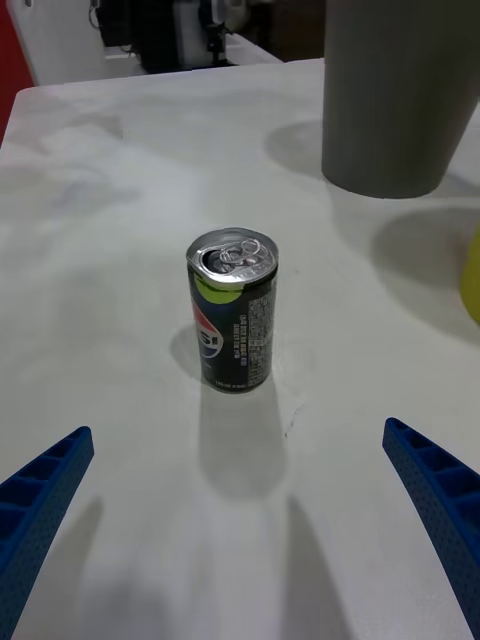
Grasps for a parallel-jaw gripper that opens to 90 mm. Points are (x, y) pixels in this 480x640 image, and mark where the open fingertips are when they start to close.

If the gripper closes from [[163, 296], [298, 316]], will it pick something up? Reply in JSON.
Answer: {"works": true}

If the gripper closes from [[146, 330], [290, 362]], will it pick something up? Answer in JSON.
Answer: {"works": false, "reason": "misses"}

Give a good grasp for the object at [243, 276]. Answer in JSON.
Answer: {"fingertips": [[171, 294], [292, 292]]}

